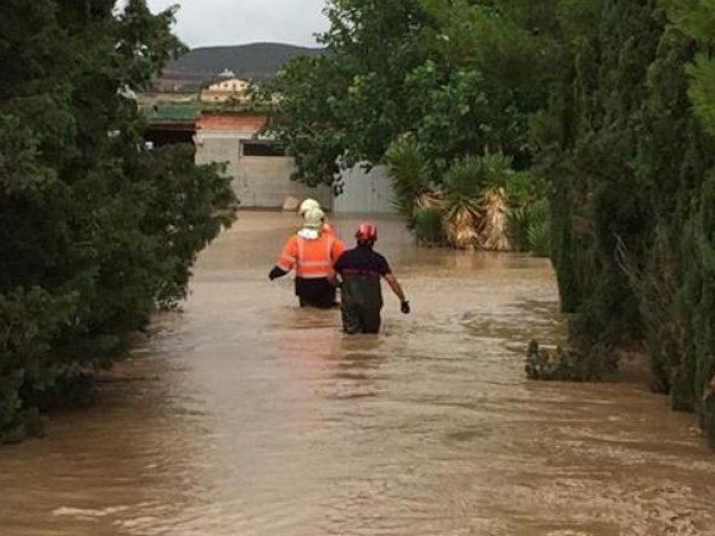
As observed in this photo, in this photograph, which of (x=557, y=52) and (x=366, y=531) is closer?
(x=366, y=531)

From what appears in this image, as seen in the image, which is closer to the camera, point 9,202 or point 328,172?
point 9,202

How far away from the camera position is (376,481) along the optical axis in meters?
9.25

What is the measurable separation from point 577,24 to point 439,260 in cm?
1272

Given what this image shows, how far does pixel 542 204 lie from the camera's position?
104 ft

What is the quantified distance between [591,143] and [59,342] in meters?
4.86

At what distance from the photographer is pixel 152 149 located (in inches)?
523

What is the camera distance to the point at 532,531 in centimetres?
812

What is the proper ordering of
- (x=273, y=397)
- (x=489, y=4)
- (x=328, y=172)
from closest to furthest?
(x=273, y=397) → (x=489, y=4) → (x=328, y=172)

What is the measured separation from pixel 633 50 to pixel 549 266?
1522 centimetres

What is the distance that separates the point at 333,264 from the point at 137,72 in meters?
6.24

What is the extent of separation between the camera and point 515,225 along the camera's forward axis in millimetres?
32924

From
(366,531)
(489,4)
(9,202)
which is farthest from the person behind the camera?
(489,4)

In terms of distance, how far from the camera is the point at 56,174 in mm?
10126

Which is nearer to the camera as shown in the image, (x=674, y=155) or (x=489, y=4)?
(x=674, y=155)

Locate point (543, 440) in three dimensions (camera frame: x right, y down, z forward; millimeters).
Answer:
(1255, 1161, 10750)

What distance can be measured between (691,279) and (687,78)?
4.70ft

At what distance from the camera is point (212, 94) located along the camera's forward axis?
73957 millimetres

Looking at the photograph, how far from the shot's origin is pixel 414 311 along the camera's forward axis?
19.5 metres

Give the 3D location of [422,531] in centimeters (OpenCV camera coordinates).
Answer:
(33, 133, 805)

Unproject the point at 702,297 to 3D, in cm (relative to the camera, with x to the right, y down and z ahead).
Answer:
(230, 20, 1069)

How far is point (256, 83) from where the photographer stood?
187 feet

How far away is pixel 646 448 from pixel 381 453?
71.2 inches
